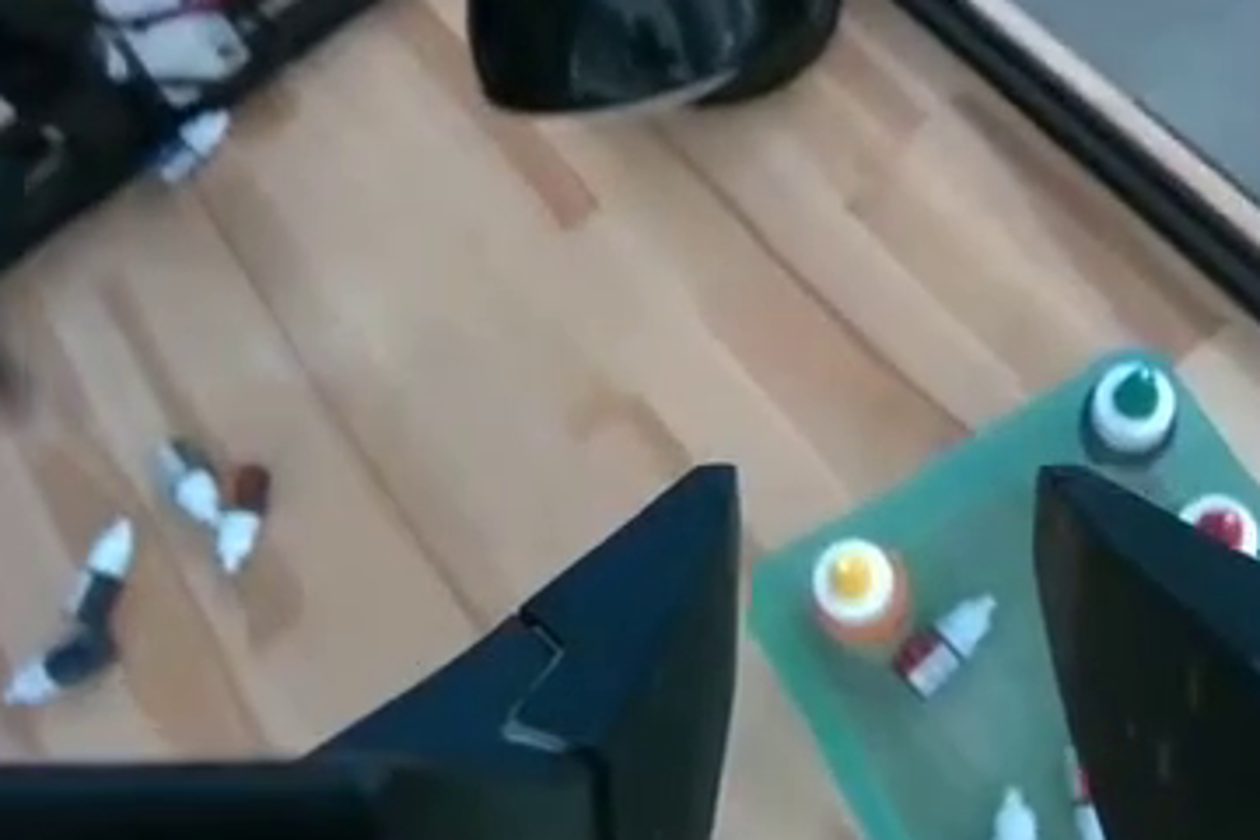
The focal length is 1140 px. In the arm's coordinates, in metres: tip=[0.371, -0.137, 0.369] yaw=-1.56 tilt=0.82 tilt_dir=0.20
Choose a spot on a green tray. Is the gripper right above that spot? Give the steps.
Green tray: at (929, 757)
Spot straight below the gripper: (1019, 784)
Error right in the image ≈ -0.035 m
Error up in the image ≈ 0.010 m
Image right, in the arm's axes = (cos(yaw), sin(yaw)) = (cos(-1.56), sin(-1.56)) = (0.011, -1.000)
Image up, in the arm's axes = (-sin(yaw), cos(yaw)) = (1.000, 0.011)
Move = error right × image right + error up × image up = -0.035 × (0.011, -1.000) + 0.010 × (1.000, 0.011) = (0.010, 0.035) m
New position = tip + move = (0.371, -0.137) + (0.010, 0.035) = (0.381, -0.102) m
Length of the move = √(0.010² + 0.035²) = 0.036 m
Lined up (within 0.02 m)? 0.036 ≥ 0.02, so no
